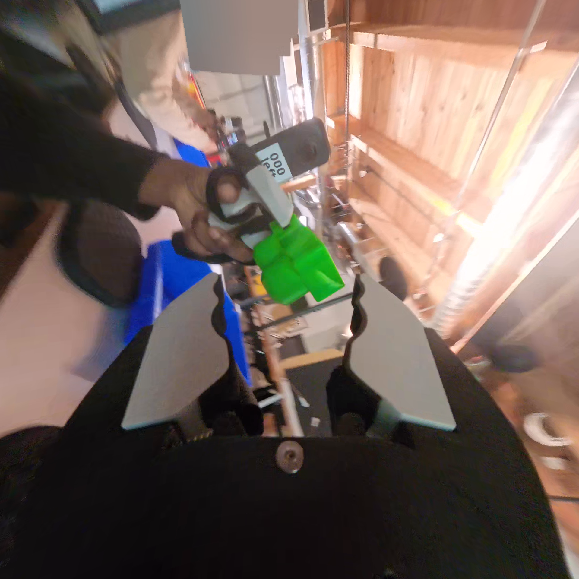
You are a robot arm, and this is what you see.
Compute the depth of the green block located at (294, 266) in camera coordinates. Approx. 0.129 m
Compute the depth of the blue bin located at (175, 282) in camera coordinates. Approx. 0.514 m
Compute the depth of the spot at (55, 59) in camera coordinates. Approx. 0.662 m
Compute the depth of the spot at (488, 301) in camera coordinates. Approx. 2.887 m
